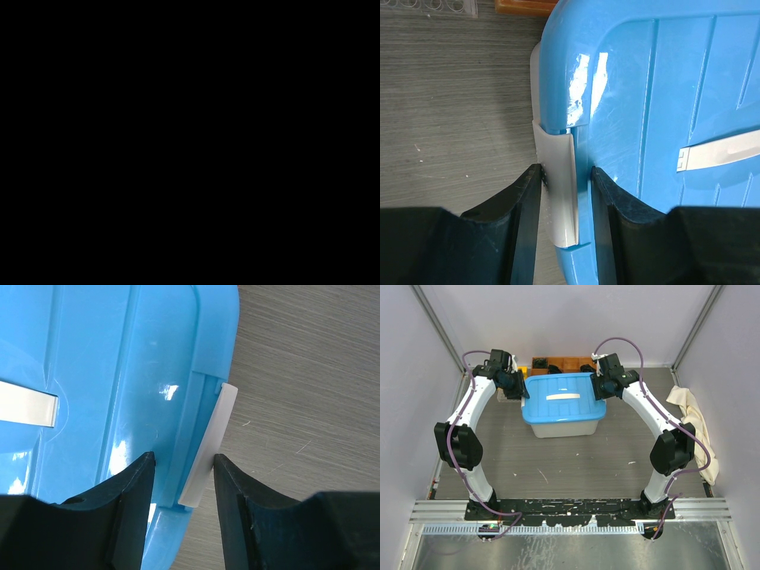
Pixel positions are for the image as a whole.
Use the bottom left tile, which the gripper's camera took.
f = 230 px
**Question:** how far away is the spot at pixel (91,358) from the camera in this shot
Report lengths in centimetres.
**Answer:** 13.7 cm.

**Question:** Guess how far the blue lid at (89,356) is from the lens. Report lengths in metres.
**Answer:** 0.137 m.

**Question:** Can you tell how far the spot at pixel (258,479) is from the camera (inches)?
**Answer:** 13.6 in.

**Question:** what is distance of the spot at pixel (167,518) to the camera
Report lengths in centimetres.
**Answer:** 15.2 cm.

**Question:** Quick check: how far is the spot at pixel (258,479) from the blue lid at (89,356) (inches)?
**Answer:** 11.4 in.

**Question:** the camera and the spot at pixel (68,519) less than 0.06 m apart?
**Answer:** Yes.

